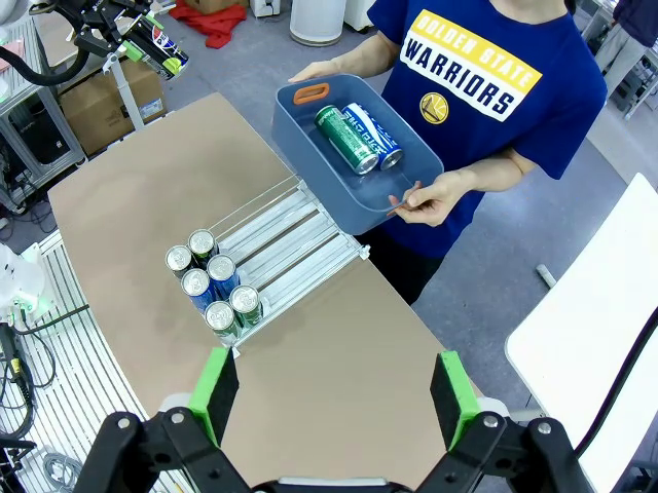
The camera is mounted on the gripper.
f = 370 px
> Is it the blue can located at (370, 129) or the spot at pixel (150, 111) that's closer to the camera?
the blue can located at (370, 129)
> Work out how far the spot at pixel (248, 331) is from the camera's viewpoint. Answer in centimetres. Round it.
76 cm
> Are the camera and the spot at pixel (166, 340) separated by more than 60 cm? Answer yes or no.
yes
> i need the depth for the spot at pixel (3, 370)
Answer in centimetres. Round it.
75 cm
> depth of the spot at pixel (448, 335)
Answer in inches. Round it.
64 in
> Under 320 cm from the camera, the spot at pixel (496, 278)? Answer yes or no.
yes
